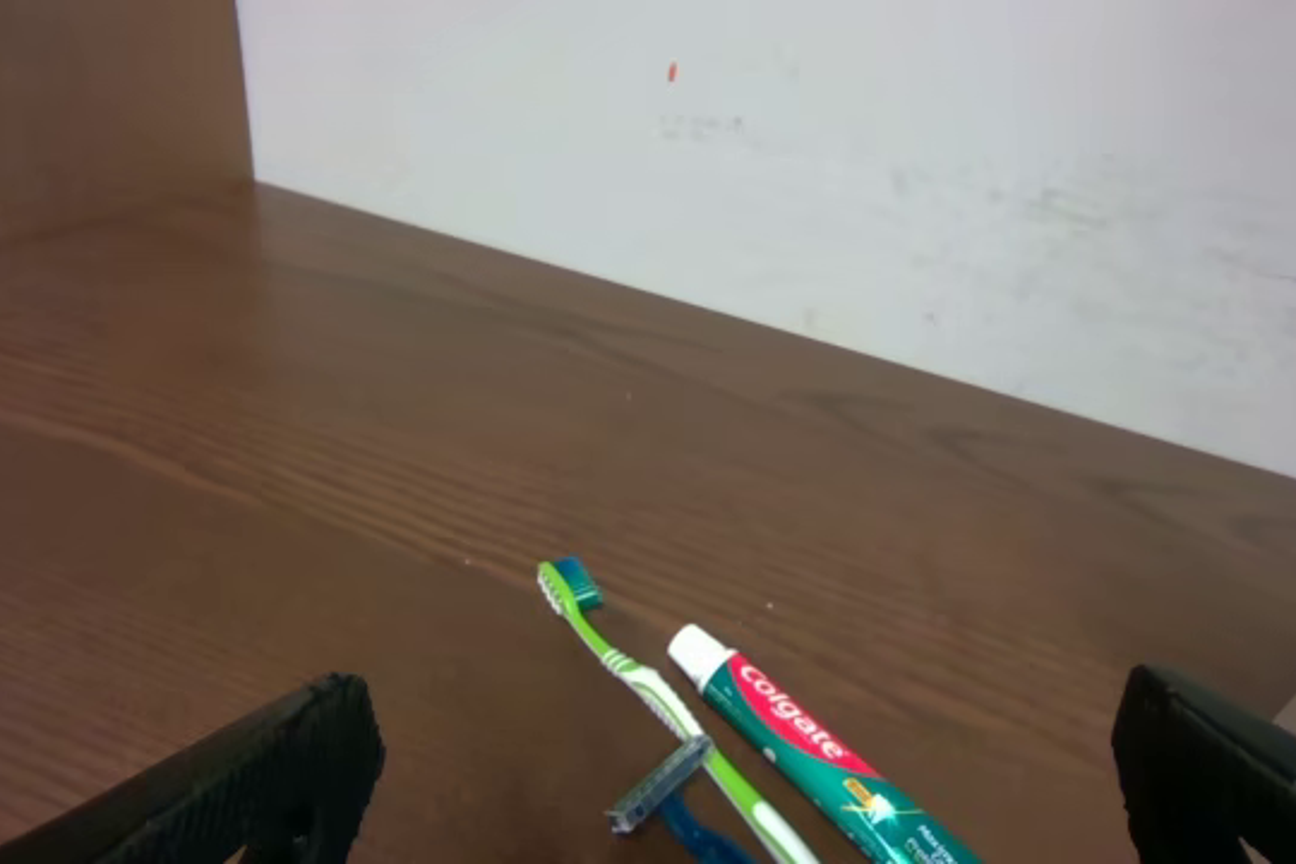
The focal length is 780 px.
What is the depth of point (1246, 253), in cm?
52.6
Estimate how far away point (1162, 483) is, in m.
0.538
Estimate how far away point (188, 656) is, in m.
0.277
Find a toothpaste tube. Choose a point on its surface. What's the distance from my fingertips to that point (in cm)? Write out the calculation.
Where the fingertips would meet: pixel (721, 709), depth ~ 9.5 cm
Toothpaste tube: pixel (810, 764), depth ~ 27.0 cm
Ahead = object depth - fingertip depth = 27.0 - 9.5 = 17.5 cm
Right of the fingertips ~ 2.9 cm
Down from the fingertips ~ 8.1 cm
Distance = sqrt(ahead**2 + right**2 + down**2) = sqrt(17.5**2 + 2.9**2 + 8.1**2) = 19.5 cm
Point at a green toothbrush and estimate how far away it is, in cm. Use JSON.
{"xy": [570, 589], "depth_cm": 32.7}
